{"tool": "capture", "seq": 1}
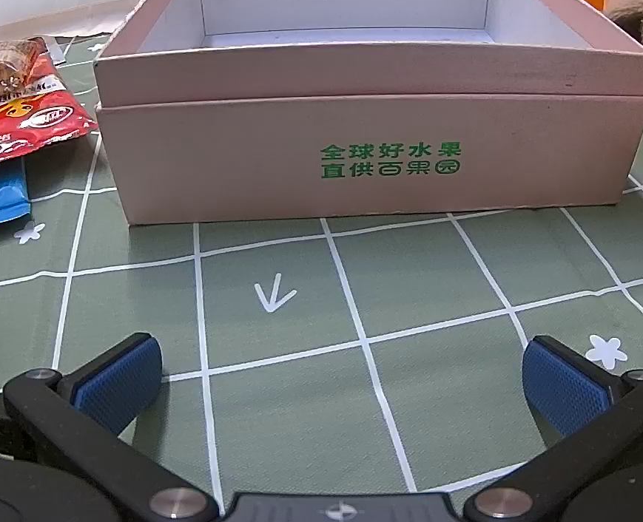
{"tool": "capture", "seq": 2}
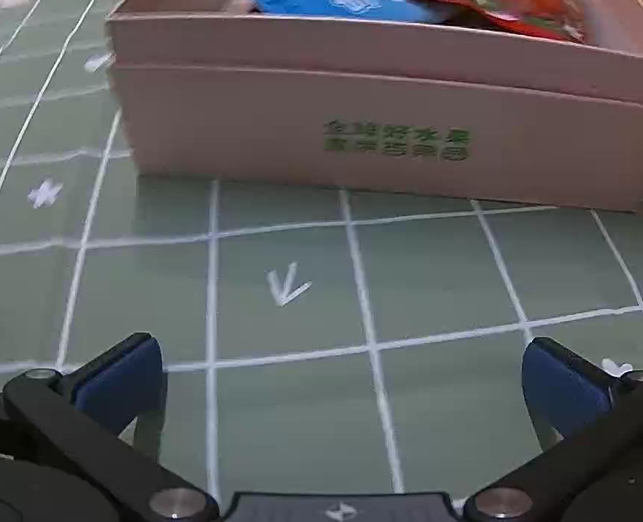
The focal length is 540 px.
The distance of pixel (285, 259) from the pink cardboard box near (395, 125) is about 2.2 inches.
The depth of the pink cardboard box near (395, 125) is 7.0 inches.
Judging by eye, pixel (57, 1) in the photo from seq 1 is 14.3 inches from the camera.
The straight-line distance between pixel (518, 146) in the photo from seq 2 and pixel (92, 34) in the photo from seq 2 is 9.9 inches.
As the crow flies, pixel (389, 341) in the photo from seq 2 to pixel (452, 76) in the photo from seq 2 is 3.3 inches.
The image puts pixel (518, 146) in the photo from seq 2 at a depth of 7.0 inches.
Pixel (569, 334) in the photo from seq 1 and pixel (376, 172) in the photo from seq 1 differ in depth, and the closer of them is pixel (569, 334) in the photo from seq 1.
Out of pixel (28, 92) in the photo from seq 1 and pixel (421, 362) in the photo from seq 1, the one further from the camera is pixel (28, 92) in the photo from seq 1.
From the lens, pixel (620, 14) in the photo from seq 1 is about 9.5 inches away.
